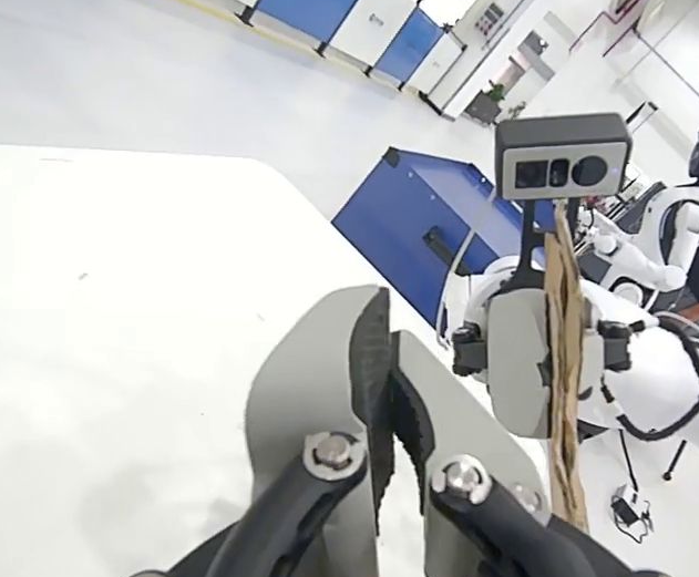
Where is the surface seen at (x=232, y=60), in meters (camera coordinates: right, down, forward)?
(-0.735, -1.435, 3.547)

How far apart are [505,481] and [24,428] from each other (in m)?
0.304

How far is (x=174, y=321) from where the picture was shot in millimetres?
446

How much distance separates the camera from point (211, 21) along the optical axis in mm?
3861

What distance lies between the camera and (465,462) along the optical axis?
87 mm

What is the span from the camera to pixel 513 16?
577.2cm

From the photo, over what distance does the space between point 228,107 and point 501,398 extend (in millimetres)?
2929

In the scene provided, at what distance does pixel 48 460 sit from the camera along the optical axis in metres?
0.297

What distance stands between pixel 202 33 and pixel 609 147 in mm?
3735

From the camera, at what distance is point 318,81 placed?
474.6 centimetres

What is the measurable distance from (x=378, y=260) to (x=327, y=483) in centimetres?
77.2

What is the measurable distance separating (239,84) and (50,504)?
3.320 meters

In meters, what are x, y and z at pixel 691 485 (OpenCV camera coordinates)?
(2.528, 1.445, 3.551)

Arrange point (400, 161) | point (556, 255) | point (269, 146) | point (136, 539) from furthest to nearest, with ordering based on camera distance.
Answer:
point (269, 146) > point (400, 161) > point (136, 539) > point (556, 255)

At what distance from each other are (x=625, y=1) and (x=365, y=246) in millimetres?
7841

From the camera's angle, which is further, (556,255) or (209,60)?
(209,60)

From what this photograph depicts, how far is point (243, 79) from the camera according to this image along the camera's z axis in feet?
11.188

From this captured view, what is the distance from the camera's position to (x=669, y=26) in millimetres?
6673

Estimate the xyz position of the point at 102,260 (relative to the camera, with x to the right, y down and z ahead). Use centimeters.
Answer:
(-19.8, -2.2, 44.7)

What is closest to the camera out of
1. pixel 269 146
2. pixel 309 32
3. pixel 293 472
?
pixel 293 472

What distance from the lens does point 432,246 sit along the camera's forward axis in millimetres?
805

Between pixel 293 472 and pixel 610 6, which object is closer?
pixel 293 472
